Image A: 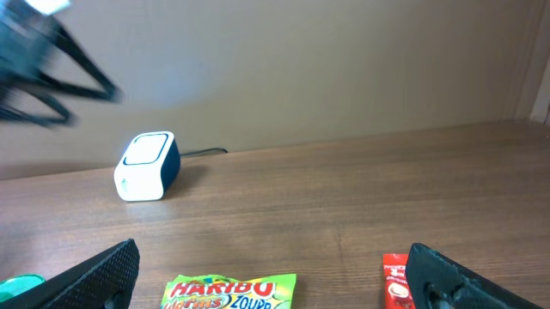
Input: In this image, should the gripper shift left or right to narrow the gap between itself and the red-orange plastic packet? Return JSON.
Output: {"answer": "right"}
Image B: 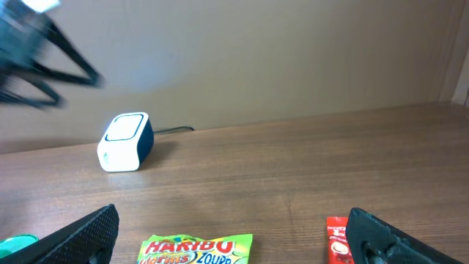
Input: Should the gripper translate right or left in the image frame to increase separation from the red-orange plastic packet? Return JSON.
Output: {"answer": "left"}
